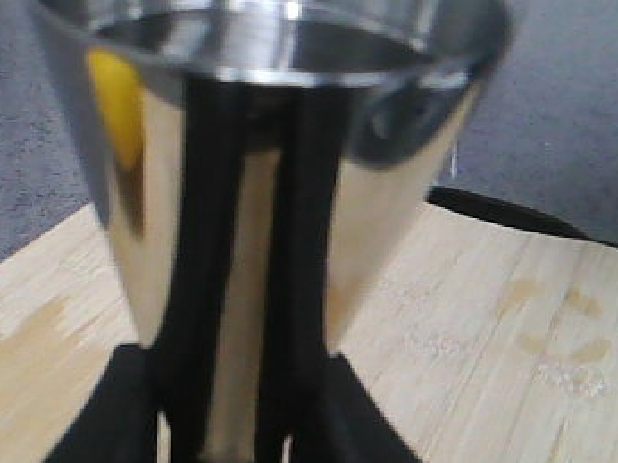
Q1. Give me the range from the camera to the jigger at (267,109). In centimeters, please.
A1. 6.5

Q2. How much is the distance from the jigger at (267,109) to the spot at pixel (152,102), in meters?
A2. 0.009

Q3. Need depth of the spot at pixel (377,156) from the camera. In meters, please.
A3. 0.072

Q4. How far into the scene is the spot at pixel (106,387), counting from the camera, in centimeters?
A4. 9.4

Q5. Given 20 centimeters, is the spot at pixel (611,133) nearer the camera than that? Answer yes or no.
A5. no

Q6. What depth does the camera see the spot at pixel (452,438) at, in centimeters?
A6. 25.7

